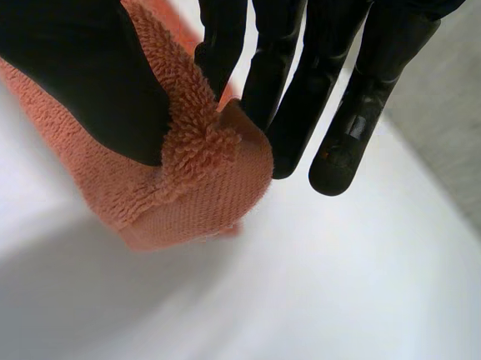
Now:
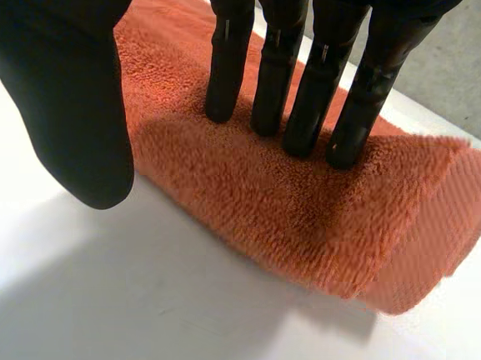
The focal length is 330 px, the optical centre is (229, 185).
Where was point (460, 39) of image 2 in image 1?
[438, 79]
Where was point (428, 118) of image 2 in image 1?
[386, 141]
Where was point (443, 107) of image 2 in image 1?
[406, 133]
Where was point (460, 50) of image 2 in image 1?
[435, 89]
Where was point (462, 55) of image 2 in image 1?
[434, 94]
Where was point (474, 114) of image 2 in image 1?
[427, 148]
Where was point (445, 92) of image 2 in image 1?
[411, 122]
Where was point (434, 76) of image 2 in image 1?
[407, 104]
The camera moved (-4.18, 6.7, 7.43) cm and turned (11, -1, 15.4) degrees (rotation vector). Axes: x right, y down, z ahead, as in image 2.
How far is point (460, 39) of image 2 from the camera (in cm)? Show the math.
In image 1: (438, 79)
Lens distortion: small
Corrected for the turn = (438, 79) rotated by (-11, 1, -15.4) degrees = (408, 95)
Disparity in y = 95 - 39 = 56 px
Pixels from centre = 95 - 185 = -90 px
Depth = (focal length * move down - pixels from centre * move ahead) / disparity = (330 * 6.7 - (-90) * 7.43) / 56 = (2211 - (-668.7)) / 56 = 2879.7 / 56 = 51.4 cm
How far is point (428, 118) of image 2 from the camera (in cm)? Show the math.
In image 1: (386, 141)
Lens distortion: small
Corrected for the turn = (386, 141) rotated by (-11, 1, -15.4) degrees = (381, 163)
Disparity in x = 381 - 428 = -47 px
Pixels from centre = 381 - 229 = 152 px
Depth = (focal length * move right - pixels from centre * move ahead) / disparity = (330 * (-4.18) - 152 * 7.43) / (-47) = (-1379.4 - 1129.36) / (-47) = -2508.76 / (-47) = 53.4 cm
